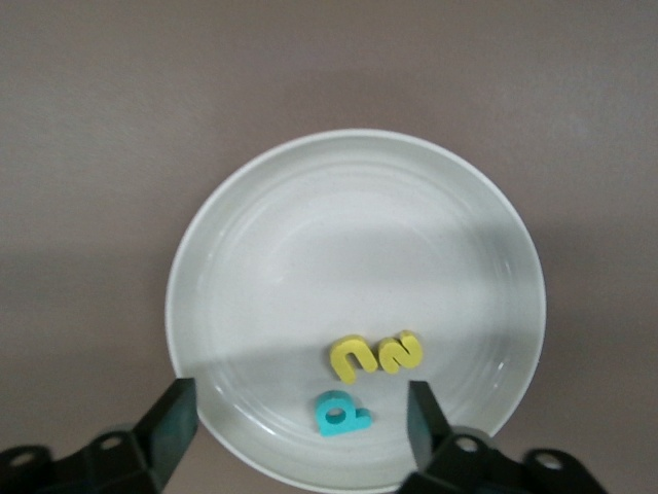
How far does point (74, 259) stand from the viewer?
224mm

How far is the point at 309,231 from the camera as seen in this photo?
22.0 cm

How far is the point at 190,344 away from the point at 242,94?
0.453 ft

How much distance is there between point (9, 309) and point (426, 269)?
0.239 metres

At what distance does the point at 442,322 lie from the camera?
0.229m

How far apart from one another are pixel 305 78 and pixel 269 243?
0.297 ft

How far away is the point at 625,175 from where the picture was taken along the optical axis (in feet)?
0.734

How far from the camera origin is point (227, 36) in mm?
209

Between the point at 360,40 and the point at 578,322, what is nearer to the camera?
the point at 360,40

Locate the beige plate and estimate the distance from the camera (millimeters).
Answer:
[257,237], 217 millimeters

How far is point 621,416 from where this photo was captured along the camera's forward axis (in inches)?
9.60

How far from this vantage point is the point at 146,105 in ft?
0.698

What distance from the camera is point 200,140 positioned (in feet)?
0.709

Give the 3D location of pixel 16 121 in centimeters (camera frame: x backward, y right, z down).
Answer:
(-21.2, -16.9, -6.8)

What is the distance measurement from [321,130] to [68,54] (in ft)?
0.456

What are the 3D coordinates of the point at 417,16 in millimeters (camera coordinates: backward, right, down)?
(-209, 46, -123)

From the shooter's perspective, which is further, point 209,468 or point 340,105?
point 209,468
